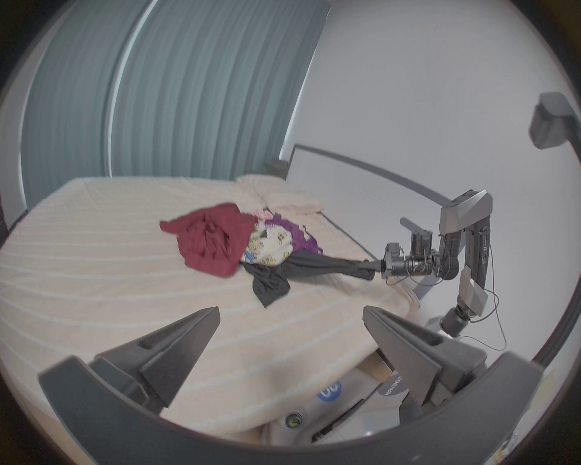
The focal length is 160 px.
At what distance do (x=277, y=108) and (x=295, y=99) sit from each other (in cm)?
22.6

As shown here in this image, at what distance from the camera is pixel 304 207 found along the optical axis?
1048 millimetres

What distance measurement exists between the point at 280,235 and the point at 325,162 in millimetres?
768

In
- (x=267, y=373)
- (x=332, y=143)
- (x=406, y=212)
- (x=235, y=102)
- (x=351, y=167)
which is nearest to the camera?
(x=267, y=373)

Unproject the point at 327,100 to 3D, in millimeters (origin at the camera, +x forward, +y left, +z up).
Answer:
(1051, -312, 1095)

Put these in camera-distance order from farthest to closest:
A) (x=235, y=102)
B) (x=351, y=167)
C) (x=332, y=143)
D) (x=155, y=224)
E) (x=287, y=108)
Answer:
(x=287, y=108) → (x=235, y=102) → (x=332, y=143) → (x=351, y=167) → (x=155, y=224)

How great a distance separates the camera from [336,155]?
3.243ft

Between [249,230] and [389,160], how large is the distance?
0.780 meters

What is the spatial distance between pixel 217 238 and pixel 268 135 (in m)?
1.522

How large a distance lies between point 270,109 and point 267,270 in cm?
167.1

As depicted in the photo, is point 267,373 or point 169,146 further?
point 169,146

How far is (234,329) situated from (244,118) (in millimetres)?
1721

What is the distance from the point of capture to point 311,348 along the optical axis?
329 mm

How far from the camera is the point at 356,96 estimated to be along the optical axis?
0.818 meters

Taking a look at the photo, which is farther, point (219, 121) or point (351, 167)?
point (219, 121)

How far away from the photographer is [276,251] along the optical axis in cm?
50.8

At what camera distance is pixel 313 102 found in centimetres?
118.5

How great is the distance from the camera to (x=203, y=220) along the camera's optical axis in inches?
22.18

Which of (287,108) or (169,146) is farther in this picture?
(287,108)

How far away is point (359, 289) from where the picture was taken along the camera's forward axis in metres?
0.563

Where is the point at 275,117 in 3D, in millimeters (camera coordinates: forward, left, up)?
(1454, 150, 1238)

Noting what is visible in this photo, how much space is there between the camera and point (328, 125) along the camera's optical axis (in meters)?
1.064

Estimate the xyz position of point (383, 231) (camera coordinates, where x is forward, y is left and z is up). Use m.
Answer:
(0.734, -0.481, 0.005)
